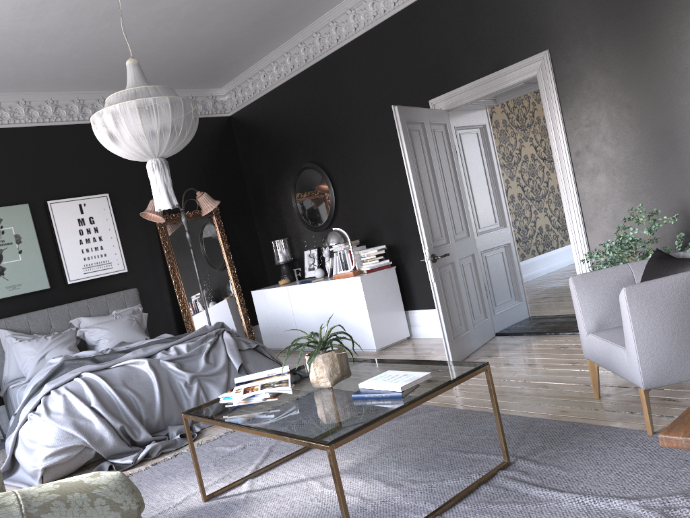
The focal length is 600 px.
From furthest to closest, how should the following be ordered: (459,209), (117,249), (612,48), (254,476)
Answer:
1. (117,249)
2. (459,209)
3. (612,48)
4. (254,476)

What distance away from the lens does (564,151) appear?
17.0 ft

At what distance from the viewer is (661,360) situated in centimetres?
303

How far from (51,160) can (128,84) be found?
12.1 feet

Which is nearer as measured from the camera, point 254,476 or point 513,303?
point 254,476

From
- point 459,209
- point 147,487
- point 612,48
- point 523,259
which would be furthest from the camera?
point 523,259

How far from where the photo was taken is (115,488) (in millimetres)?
1404

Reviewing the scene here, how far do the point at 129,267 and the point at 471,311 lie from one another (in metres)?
4.64

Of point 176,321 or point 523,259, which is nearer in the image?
point 176,321

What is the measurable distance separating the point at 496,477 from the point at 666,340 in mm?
1103

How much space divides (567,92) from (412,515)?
12.6 feet

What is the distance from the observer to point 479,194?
6.38m

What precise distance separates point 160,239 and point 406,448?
5651mm

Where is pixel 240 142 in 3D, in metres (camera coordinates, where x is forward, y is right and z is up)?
(9.09, -1.59, 1.95)

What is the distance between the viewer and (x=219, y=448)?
451cm

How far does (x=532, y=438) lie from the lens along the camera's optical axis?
3.41m

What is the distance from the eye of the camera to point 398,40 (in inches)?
250

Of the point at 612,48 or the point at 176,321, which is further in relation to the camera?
the point at 176,321

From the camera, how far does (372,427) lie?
8.43 ft

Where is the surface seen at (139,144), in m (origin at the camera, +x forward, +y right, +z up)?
(4.26, -1.46, 0.90)

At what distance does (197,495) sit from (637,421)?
2624 mm

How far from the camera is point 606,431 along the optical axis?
328 cm

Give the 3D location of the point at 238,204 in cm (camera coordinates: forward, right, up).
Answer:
(909, -162, 102)
